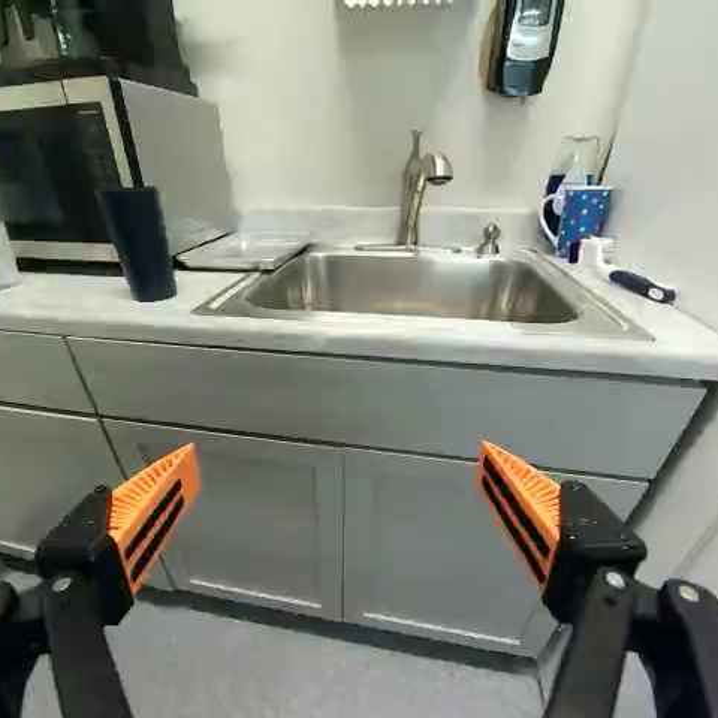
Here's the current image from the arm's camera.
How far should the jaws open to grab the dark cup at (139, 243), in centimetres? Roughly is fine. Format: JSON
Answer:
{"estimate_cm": 8}
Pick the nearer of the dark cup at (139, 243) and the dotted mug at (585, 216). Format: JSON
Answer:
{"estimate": "dark cup"}
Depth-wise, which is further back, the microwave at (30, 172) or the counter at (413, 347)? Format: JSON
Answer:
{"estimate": "microwave"}
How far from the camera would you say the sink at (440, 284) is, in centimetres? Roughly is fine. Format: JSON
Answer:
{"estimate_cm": 86}
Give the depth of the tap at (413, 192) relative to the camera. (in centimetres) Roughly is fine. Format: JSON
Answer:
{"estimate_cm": 79}
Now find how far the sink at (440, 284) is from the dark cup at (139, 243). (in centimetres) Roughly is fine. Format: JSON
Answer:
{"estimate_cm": 64}
